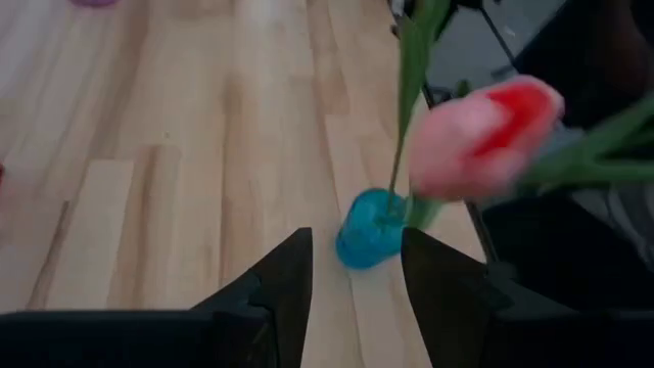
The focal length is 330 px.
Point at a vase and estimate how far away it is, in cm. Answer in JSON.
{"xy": [369, 239], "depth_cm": 31.1}
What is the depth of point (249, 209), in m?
0.377
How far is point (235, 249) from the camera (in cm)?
34.8
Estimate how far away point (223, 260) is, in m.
0.339
